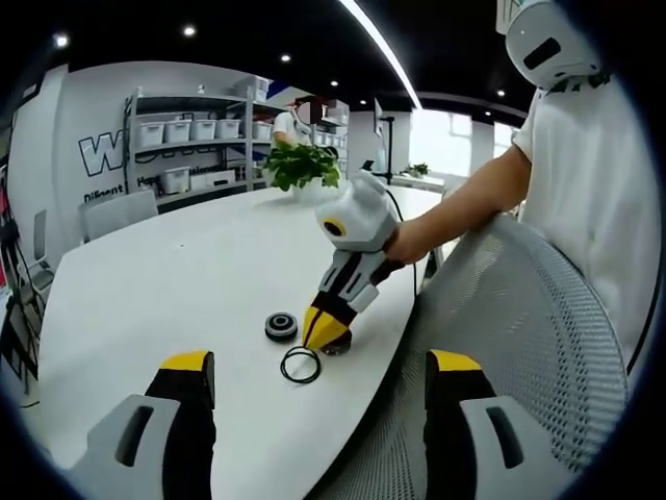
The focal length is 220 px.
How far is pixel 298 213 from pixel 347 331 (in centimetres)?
66.7

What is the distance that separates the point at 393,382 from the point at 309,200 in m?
0.904

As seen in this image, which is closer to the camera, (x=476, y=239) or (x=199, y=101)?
(x=476, y=239)

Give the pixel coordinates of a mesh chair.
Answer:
[498, 313]

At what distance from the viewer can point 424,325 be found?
303 millimetres

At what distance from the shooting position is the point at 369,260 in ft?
0.785

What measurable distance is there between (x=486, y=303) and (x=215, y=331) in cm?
34.7

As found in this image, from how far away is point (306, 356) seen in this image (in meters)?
0.244

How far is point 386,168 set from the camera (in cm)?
223.3

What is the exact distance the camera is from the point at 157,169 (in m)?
1.831

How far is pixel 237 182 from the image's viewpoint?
7.769 feet

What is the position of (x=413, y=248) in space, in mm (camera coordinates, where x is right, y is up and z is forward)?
(107, 7, 266)

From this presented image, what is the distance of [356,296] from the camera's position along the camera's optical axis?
223mm

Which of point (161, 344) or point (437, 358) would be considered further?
point (161, 344)

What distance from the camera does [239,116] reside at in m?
2.406

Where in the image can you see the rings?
[302,366]

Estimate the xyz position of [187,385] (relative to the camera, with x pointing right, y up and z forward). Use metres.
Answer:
(-0.060, -0.056, 0.067)

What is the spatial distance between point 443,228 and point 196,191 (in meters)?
2.433
